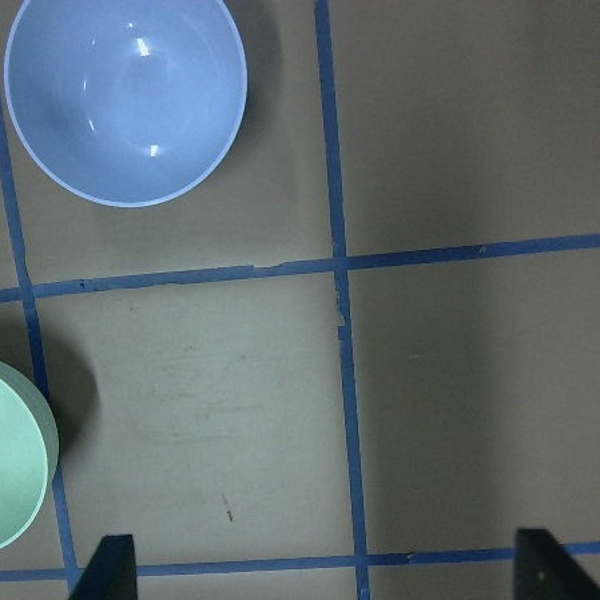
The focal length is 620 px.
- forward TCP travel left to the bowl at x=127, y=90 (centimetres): 29.6
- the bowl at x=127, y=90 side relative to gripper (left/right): left
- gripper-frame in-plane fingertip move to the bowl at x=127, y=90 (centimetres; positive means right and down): (-11.6, -18.8)
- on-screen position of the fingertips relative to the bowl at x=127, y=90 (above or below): below
